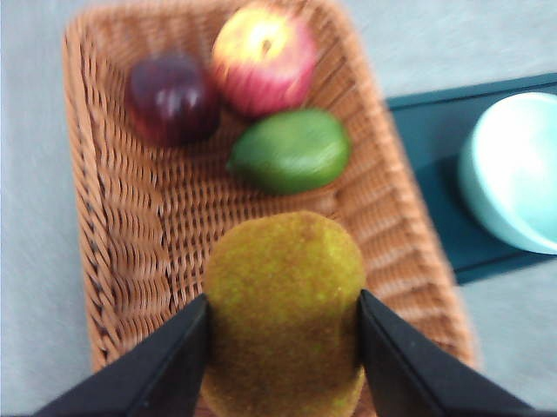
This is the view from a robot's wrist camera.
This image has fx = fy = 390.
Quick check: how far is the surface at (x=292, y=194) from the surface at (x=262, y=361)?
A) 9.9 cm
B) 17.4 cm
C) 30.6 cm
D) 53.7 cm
B) 17.4 cm
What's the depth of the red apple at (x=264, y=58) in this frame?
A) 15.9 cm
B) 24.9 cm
B) 24.9 cm
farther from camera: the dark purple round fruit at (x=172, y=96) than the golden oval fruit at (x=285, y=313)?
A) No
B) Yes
B) Yes
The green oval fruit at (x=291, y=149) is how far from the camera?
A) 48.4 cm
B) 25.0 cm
B) 25.0 cm
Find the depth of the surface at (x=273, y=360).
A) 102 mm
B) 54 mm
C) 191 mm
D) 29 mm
A) 102 mm
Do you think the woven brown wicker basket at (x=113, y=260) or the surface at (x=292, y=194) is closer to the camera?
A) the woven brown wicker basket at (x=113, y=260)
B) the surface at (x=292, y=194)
A) the woven brown wicker basket at (x=113, y=260)
